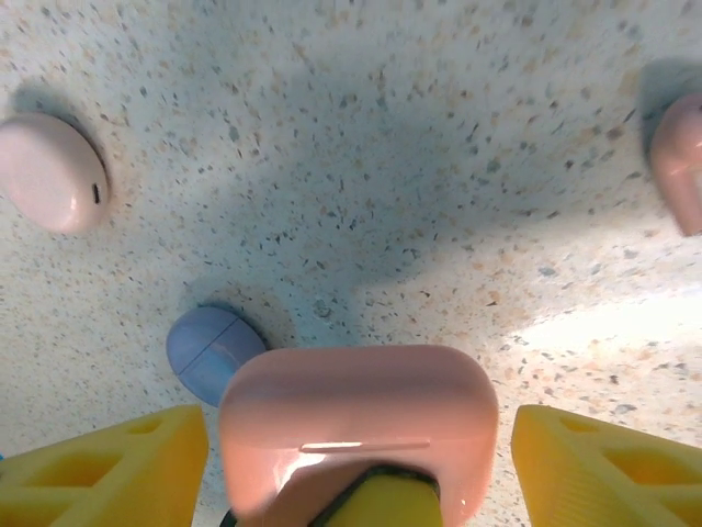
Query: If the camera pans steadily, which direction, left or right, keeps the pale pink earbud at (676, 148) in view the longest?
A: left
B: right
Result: B
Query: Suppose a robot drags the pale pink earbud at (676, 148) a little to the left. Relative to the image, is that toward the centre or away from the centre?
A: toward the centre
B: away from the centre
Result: A
